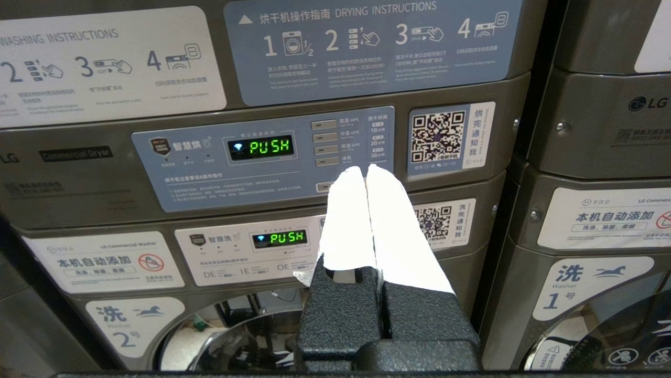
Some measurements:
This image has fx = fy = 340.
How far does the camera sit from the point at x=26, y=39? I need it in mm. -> 305
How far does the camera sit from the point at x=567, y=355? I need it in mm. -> 661
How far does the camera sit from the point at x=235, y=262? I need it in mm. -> 469
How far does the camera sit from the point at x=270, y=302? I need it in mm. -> 531
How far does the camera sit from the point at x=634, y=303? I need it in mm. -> 592
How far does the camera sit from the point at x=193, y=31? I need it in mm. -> 309
